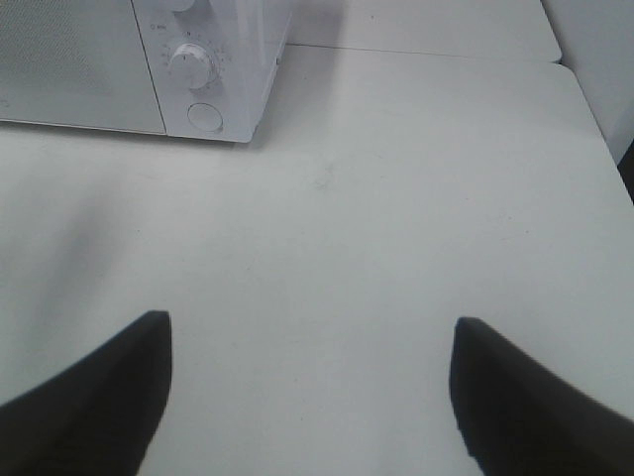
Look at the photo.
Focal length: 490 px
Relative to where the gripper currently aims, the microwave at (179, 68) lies 5 in to the left and 2 in up.
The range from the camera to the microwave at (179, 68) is 18 in.
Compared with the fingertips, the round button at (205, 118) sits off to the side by 4 in to the left.
